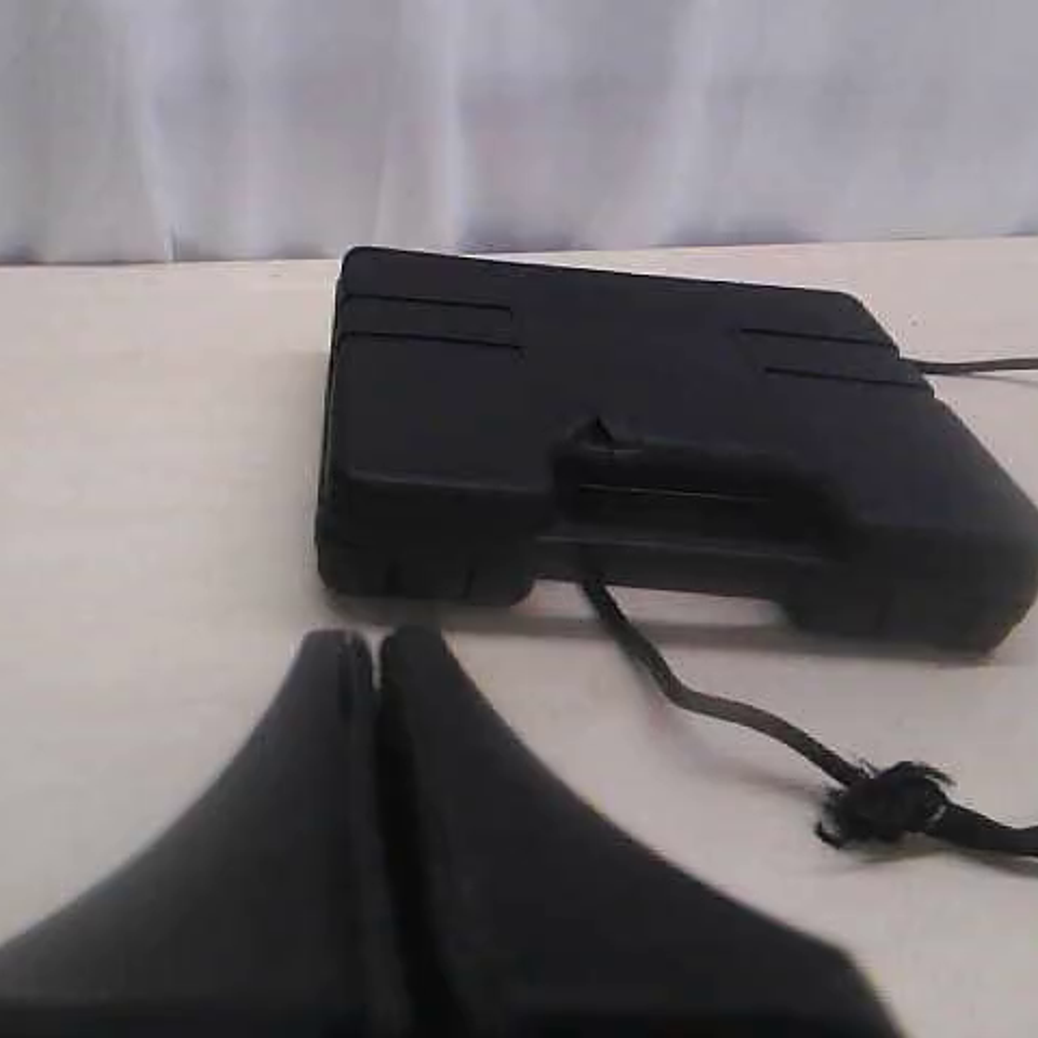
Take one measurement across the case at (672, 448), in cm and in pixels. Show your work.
Actual size ≈ 25.7 cm
Opposite edges: (326, 417), (1011, 479)
Size in pixels = √((1011 - 326)² + (479 - 417)²) = 688 px
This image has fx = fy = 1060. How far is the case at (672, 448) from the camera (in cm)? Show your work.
Depth = focal length · actual size / size in pixels = 1060 · 25.7 / 688 = 39.6 cm
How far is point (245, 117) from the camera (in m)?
0.62
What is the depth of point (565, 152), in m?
0.69
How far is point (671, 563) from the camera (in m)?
0.38
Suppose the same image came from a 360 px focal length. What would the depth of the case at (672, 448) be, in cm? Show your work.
Depth = focal length · actual size / size in pixels = 360 · 25.7 / 688 = 13.4 cm
